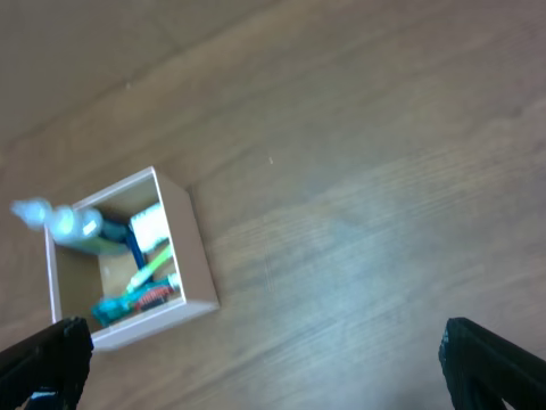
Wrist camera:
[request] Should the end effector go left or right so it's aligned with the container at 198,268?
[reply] left
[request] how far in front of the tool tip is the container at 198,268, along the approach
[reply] ~0.346 m
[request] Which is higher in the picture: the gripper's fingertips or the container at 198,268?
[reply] the container at 198,268
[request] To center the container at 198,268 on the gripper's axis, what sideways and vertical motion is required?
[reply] left by 0.087 m, then down by 0.216 m
